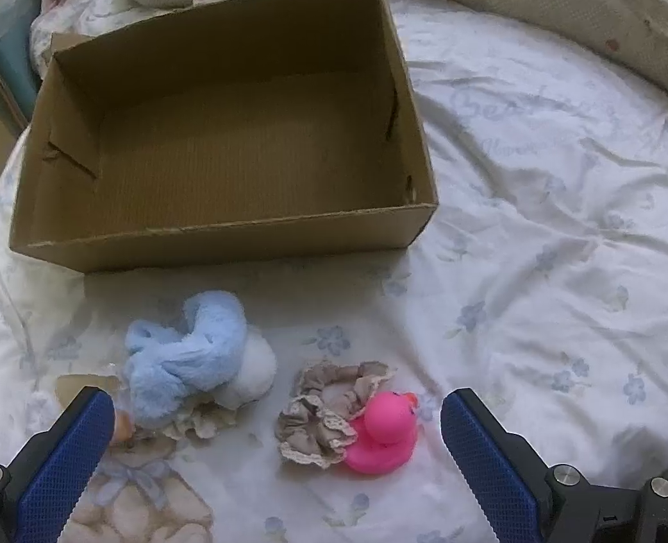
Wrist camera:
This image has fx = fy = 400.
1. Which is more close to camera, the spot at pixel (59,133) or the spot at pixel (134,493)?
the spot at pixel (134,493)
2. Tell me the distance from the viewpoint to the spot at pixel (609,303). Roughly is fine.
approx. 25 centimeters
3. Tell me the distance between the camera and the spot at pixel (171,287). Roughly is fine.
approx. 29 centimeters
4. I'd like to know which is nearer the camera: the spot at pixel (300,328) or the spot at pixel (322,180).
the spot at pixel (300,328)
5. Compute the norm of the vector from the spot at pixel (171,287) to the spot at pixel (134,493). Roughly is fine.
approx. 16 centimeters
